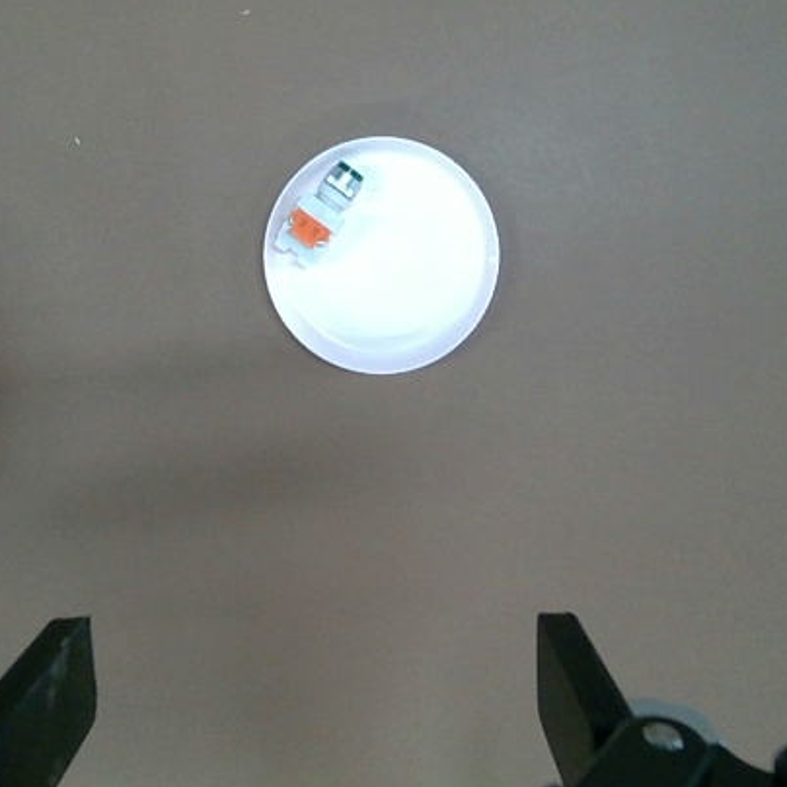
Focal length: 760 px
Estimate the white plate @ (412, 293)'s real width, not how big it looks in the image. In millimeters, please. My estimate is 185 mm.
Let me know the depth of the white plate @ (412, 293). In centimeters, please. Roughly 60.6 cm from the viewpoint.
